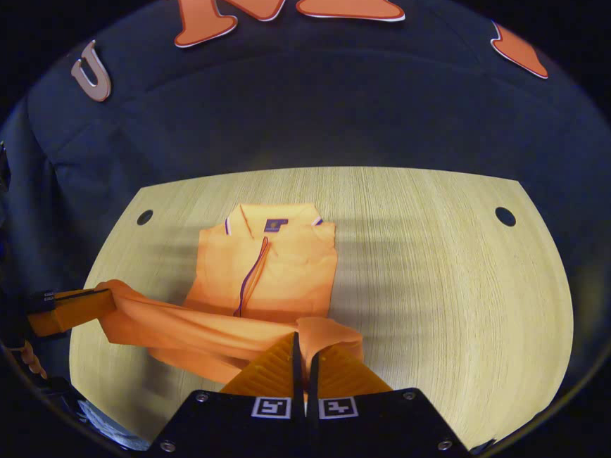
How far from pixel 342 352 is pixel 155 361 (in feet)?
1.091

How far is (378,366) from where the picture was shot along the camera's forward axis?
21.8cm

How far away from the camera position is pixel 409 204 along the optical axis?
0.393 m

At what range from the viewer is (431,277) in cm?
28.8

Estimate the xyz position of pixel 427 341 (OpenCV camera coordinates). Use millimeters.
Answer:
(159, 161, 226)

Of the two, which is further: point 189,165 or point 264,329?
point 189,165

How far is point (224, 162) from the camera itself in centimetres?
50.4

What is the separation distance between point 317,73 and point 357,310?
41.6 centimetres

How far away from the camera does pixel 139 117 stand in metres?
0.354

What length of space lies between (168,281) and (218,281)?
113mm

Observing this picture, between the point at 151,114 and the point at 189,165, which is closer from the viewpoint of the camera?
the point at 151,114

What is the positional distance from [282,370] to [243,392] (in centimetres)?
2.6

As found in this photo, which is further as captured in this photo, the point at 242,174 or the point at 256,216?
the point at 242,174

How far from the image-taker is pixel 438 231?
1.119ft

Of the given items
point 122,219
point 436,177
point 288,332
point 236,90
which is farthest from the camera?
point 122,219

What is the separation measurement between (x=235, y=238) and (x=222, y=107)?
0.293 m

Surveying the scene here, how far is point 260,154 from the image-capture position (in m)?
0.478

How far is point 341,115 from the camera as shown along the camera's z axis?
1.191 feet

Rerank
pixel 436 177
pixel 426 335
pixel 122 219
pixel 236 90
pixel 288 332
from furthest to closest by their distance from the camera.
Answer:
pixel 122 219, pixel 436 177, pixel 236 90, pixel 426 335, pixel 288 332

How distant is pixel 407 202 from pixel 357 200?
98 mm

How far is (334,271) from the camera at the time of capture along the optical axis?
12.60 inches

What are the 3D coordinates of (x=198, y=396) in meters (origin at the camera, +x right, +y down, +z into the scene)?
(-0.042, 0.073, 0.056)

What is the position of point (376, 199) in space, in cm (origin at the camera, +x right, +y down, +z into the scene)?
(13.5, -6.5, 41.3)
